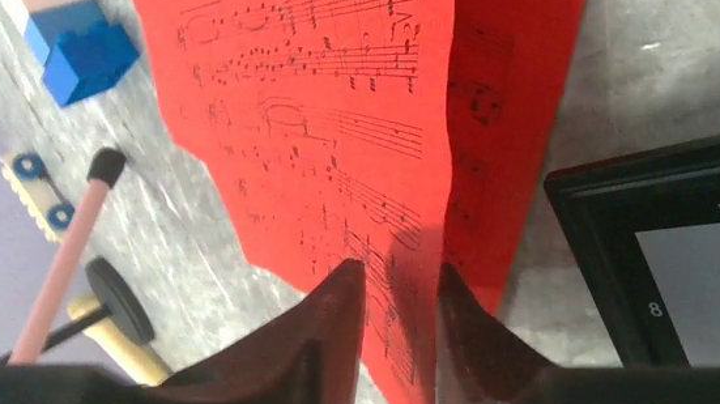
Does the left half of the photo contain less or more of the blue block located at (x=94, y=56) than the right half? More
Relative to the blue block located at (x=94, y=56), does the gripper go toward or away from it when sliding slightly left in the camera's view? Toward
